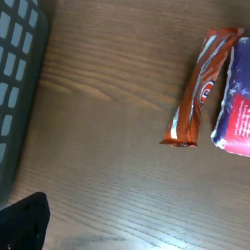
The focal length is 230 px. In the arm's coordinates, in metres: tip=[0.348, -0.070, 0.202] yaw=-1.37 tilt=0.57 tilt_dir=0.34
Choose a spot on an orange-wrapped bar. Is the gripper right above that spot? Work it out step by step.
Orange-wrapped bar: at (201, 87)
Where the gripper would land: (168, 167)
Error right in the image ≈ 0.043 m
Error up in the image ≈ 0.105 m
Image right, in the arm's axes = (cos(yaw), sin(yaw)) = (cos(-1.37), sin(-1.37)) = (0.199, -0.980)
Image up, in the arm's axes = (-sin(yaw), cos(yaw)) = (0.980, 0.199)
Move = error right × image right + error up × image up = 0.043 × (0.199, -0.980) + 0.105 × (0.980, 0.199) = (0.111, -0.021) m
New position = tip + move = (0.348, -0.070) + (0.111, -0.021) = (0.459, -0.091) m
Length of the move = √(0.111² + (-0.021)²) = 0.113 m
Lined up (within 0.02 m)? 0.113 ≥ 0.02, so no
